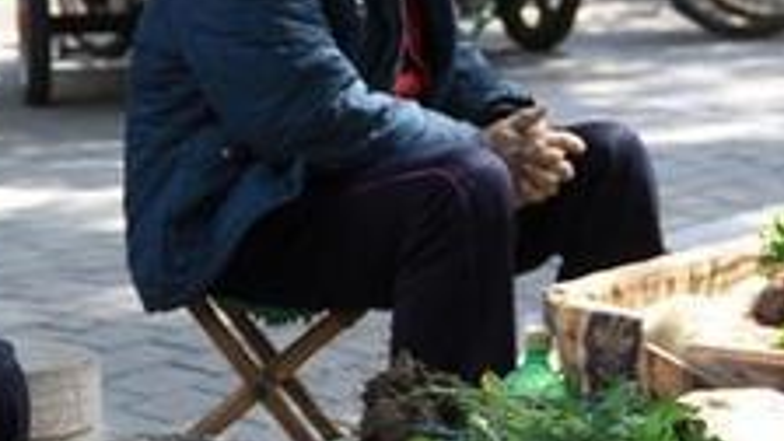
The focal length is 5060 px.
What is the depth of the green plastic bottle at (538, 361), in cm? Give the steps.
Edges: (535, 325), (535, 397)
Real span: about 9.2 cm
Apparent span = 397 - 325 = 72 px
Depth = focal length * real span / apparent span = 5060 * 9.2 / 72 = 646.6 cm
